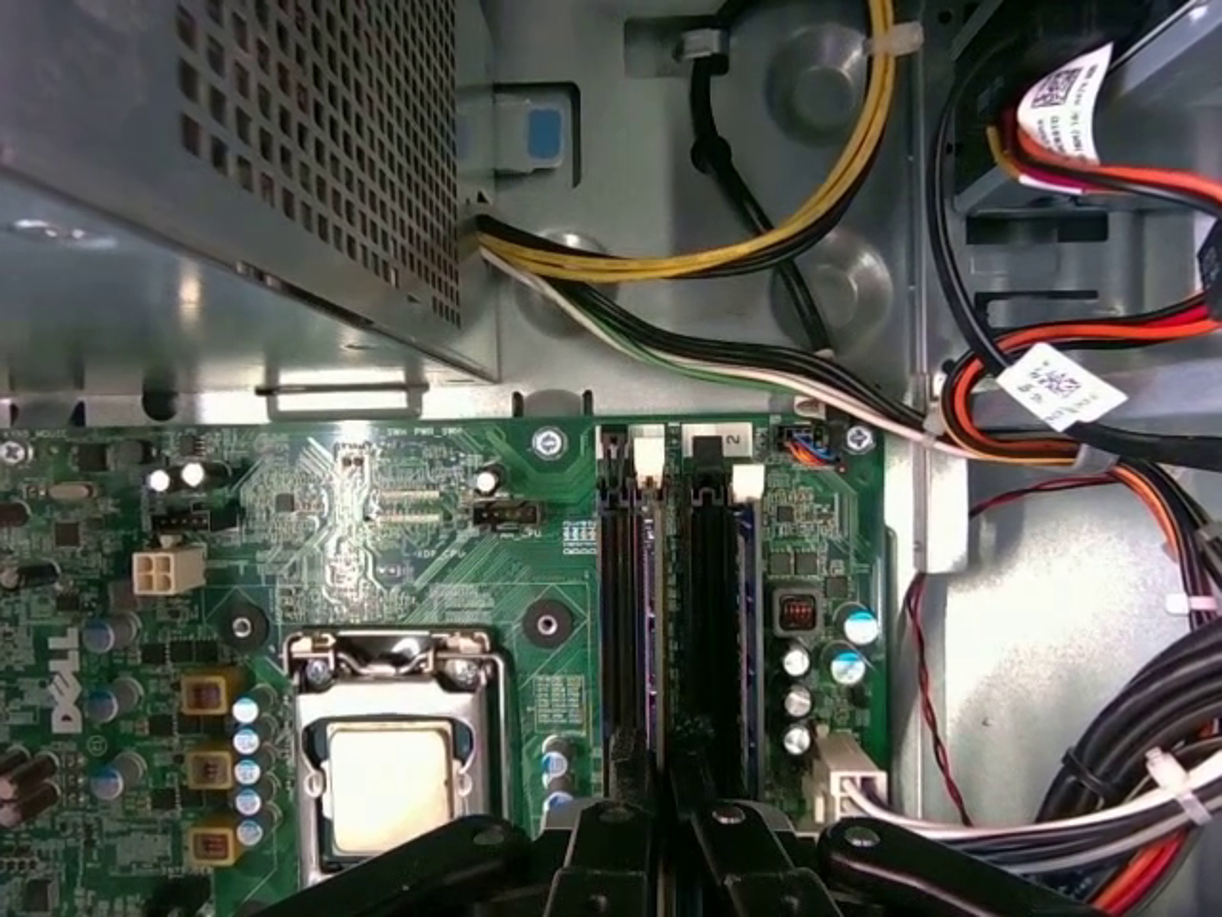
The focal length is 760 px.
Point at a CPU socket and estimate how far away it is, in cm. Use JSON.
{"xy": [401, 711], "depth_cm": 17.8}
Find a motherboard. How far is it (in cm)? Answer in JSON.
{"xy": [294, 648], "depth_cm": 18.0}
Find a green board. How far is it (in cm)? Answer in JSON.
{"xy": [354, 533], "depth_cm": 18.3}
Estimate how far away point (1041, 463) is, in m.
0.156
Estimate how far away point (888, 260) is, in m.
0.185
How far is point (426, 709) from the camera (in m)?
0.178
